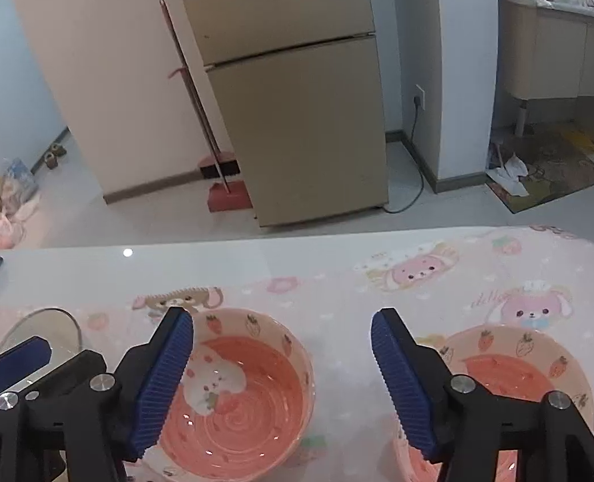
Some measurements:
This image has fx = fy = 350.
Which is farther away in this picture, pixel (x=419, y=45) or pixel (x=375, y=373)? Pixel (x=419, y=45).
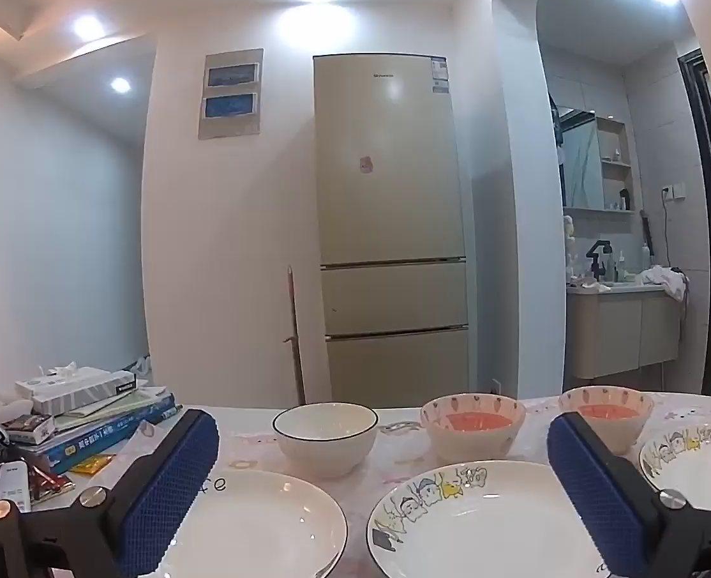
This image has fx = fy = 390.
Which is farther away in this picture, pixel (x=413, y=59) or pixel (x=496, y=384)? Pixel (x=496, y=384).
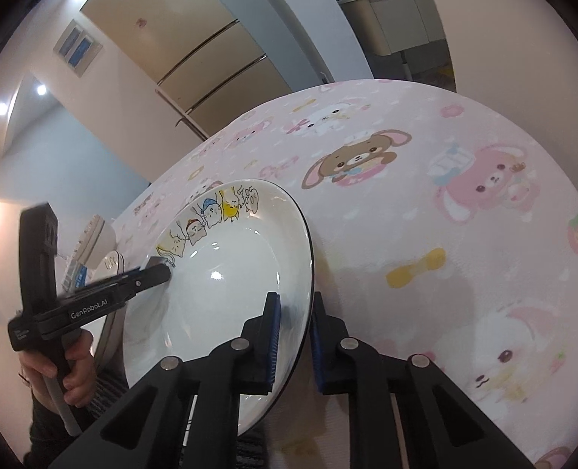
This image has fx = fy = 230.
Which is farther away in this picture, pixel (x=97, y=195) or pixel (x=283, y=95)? Pixel (x=97, y=195).
